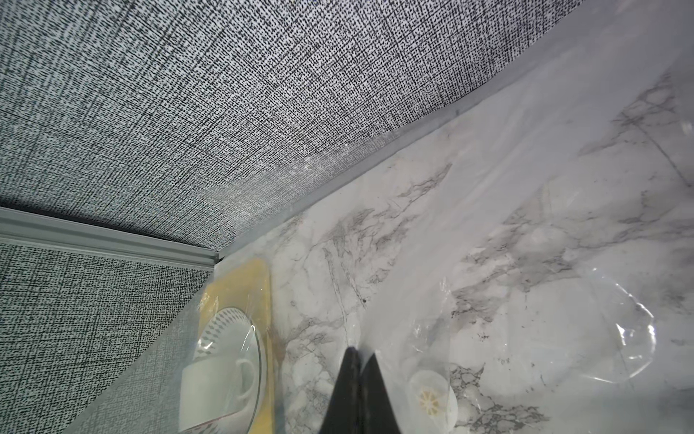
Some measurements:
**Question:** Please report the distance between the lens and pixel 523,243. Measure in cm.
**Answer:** 25.0 cm

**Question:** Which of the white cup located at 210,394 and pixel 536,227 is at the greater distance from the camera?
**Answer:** The white cup located at 210,394

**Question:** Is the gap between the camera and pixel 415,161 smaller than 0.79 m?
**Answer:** Yes

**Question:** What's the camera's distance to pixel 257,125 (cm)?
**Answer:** 33.6 cm

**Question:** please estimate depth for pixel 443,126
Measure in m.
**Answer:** 0.327 m

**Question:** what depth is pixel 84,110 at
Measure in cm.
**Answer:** 27.6 cm

